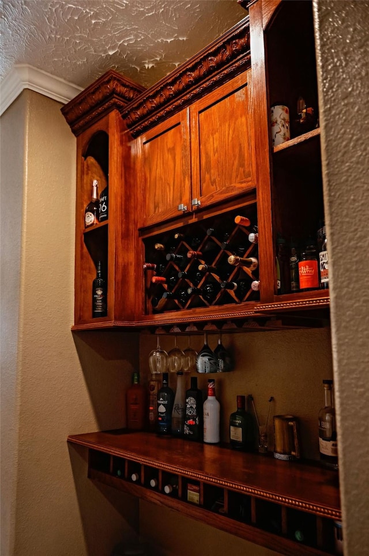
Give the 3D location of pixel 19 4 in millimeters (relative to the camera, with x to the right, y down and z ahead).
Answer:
(-685, -1138, 1793)

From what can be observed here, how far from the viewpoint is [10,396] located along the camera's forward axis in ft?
6.96

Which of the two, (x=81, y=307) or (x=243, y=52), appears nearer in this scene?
(x=243, y=52)

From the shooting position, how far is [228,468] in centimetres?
158

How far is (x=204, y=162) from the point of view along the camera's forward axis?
1849 mm

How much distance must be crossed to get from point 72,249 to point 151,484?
49.7 inches

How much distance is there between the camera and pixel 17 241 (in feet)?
7.27

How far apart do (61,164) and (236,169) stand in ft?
3.68

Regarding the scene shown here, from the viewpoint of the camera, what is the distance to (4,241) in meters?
2.34

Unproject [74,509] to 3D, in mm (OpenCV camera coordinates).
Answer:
(-558, 1168, 2176)

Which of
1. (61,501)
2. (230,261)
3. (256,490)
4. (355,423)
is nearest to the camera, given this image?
(355,423)

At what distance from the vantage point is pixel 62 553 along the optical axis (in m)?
2.11

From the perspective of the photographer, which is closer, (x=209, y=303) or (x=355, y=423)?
(x=355, y=423)

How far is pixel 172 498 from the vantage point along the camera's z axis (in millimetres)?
1697

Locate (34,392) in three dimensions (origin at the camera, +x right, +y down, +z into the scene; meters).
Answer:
(-0.74, 0.56, 2.12)

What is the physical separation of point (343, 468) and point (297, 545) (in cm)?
105

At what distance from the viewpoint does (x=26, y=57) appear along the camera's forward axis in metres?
2.13

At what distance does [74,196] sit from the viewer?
7.91ft

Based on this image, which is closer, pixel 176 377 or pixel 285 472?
pixel 285 472

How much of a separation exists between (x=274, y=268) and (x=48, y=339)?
1.31m

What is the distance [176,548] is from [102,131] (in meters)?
2.20

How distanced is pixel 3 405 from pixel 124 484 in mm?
734

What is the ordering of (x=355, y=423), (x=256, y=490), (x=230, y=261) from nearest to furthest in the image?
(x=355, y=423), (x=256, y=490), (x=230, y=261)
